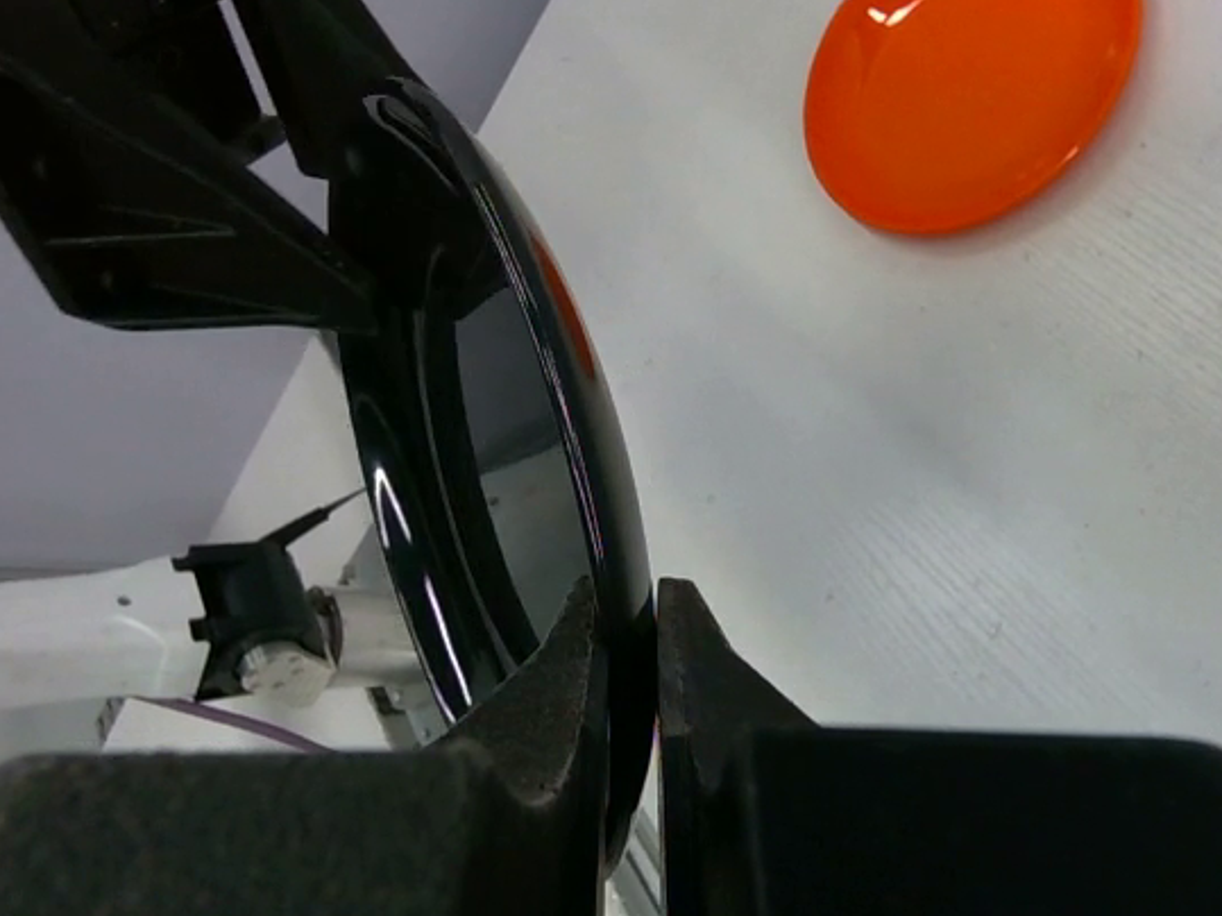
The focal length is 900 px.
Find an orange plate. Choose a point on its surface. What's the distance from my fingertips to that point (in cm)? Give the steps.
Where the fingertips would meet: at (629, 597), depth ≈ 14.9 cm
Orange plate: at (971, 66), depth ≈ 39.0 cm
Ahead = object depth − fingertip depth = 39.0 − 14.9 = 24.1 cm
Right of the fingertips ≈ 14.8 cm
Down from the fingertips ≈ -19.5 cm
Total distance = √(ahead² + right² + down²) = √(24.1² + 14.8² + (-19.5)²) = 34.4 cm
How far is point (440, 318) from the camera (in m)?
0.195
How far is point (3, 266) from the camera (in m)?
0.605
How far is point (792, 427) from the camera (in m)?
0.440
